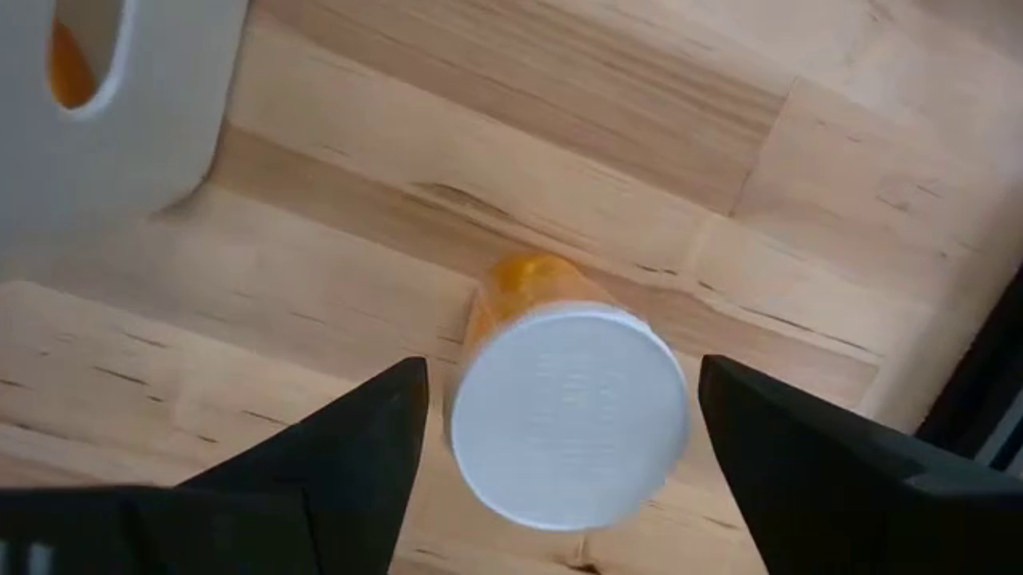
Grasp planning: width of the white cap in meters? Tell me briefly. Roughly 0.043 m.
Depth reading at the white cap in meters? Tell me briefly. Its depth is about 0.092 m.
